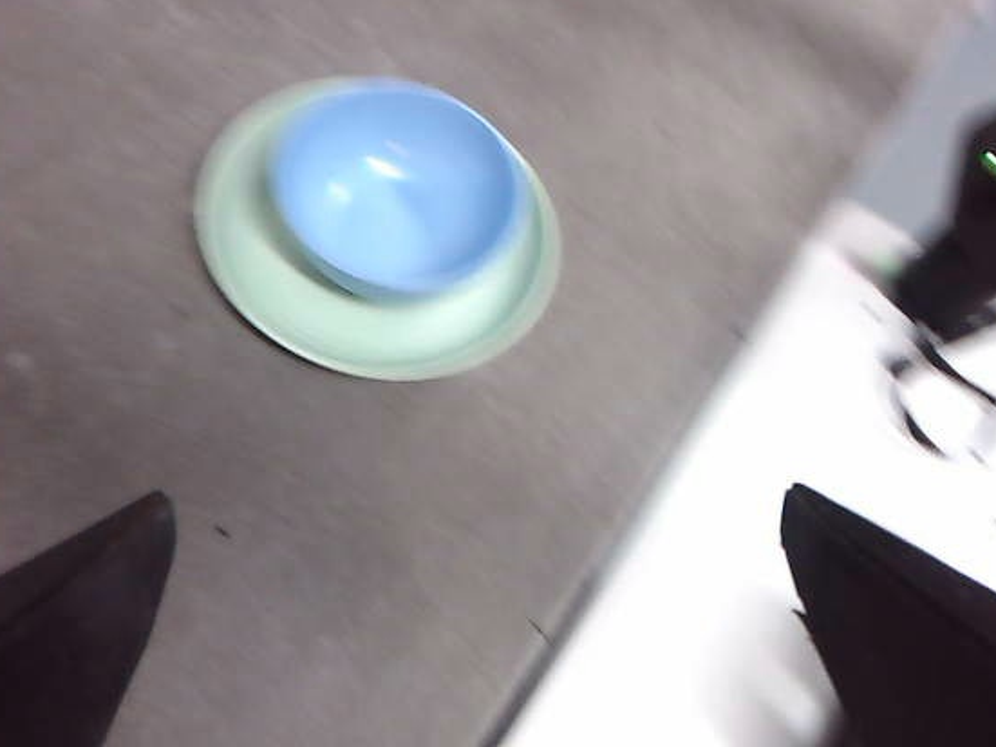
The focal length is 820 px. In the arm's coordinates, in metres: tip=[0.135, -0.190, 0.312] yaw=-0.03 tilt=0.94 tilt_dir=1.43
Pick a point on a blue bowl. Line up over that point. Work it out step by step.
Blue bowl: pixel (398, 187)
Going straight down, the gripper lands at: (388, 738)
Gap right in the picture ≈ -0.013 m
Gap up in the picture ≈ 0.298 m
Picture right, in the arm's axes = (cos(yaw), sin(yaw)) = (cos(-0.03), sin(-0.03)) = (1.000, -0.030)
Picture up, in the arm's axes = (-sin(yaw), cos(yaw)) = (0.030, 1.000)
Move = gap right × picture right + gap up × picture up = -0.013 × (1.000, -0.030) + 0.298 × (0.030, 1.000) = (-0.004, 0.298) m
Goal = tip + move = (0.135, -0.190) + (-0.004, 0.298) = (0.131, 0.108) m
Length of the move = √((-0.004)² + 0.298²) = 0.298 m
Already lined up (within 0.02 m)? 0.298 ≥ 0.02, so no
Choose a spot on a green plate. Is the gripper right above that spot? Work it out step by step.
Green plate: pixel (429, 339)
Going straight down, the gripper lands at: (388, 738)
Gap right in the picture ≈ 0.010 m
Gap up in the picture ≈ 0.196 m
Picture right, in the arm's axes = (cos(yaw), sin(yaw)) = (cos(-0.03), sin(-0.03)) = (1.000, -0.030)
Picture up, in the arm's axes = (-sin(yaw), cos(yaw)) = (0.030, 1.000)
Move = gap right × picture right + gap up × picture up = 0.010 × (1.000, -0.030) + 0.196 × (0.030, 1.000) = (0.016, 0.196) m
Goal = tip + move = (0.135, -0.190) + (0.016, 0.196) = (0.151, 0.006) m
Length of the move = √(0.016² + 0.196²) = 0.197 m
Lined up (within 0.02 m)? 0.197 ≥ 0.02, so no
